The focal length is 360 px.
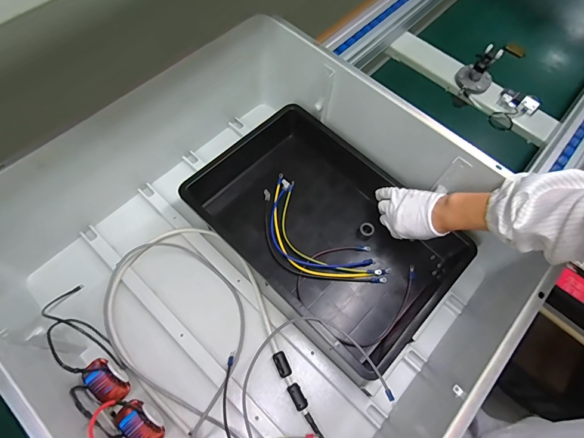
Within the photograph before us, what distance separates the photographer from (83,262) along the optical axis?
0.631m

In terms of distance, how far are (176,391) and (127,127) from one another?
1.558 ft

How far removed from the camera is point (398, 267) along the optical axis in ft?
2.120

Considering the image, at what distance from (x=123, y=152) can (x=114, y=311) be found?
0.966 feet

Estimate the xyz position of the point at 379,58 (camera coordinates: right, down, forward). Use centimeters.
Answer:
(28.6, -52.6, 118.0)

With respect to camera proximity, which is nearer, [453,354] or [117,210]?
[453,354]

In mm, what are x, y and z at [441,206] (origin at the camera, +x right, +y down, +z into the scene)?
(228, -20, 549)

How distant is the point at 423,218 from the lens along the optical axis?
1.876ft

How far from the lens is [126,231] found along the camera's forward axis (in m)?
0.665

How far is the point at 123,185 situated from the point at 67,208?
0.106 metres

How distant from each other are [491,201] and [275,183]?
14.78 inches

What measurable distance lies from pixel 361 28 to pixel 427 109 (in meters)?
1.176

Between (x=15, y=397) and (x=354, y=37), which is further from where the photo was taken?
(x=354, y=37)

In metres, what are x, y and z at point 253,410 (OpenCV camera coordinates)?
(-0.059, 0.292, 0.548)

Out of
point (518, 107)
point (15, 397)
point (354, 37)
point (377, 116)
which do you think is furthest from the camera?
point (354, 37)

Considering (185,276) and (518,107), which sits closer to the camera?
(185,276)

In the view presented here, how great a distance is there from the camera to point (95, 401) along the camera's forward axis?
478 millimetres

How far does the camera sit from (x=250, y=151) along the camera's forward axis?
2.425ft

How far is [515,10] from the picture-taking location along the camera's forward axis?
66.25 inches

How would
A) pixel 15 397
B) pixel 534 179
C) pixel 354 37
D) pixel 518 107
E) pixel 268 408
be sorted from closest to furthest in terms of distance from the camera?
pixel 15 397
pixel 534 179
pixel 268 408
pixel 518 107
pixel 354 37

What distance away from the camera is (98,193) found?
0.674 meters

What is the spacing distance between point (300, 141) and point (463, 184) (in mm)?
328

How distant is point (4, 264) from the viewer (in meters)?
0.573
